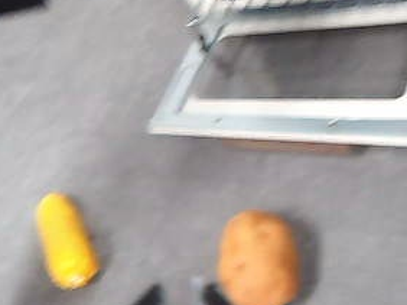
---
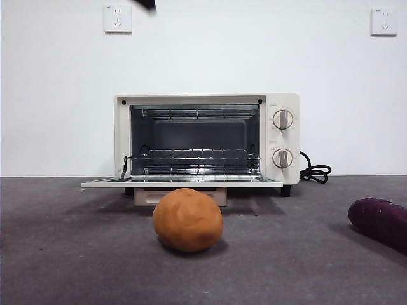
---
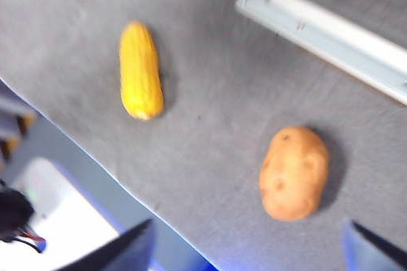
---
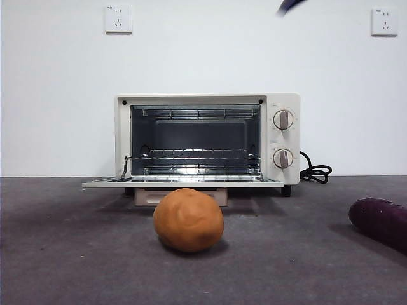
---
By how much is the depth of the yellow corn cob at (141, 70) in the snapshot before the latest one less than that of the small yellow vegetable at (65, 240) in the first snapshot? 222 millimetres
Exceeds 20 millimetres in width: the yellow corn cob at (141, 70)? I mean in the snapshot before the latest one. Yes
